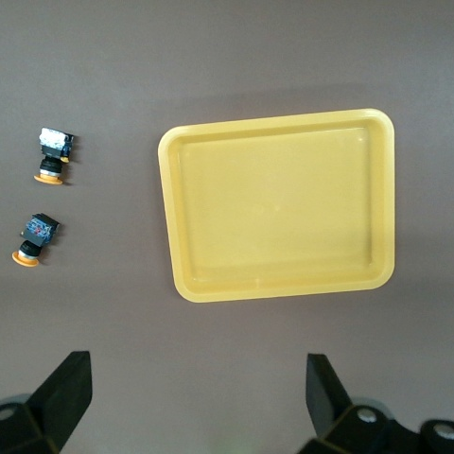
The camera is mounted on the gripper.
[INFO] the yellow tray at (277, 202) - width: 34 cm.
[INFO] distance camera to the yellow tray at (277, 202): 56 cm.
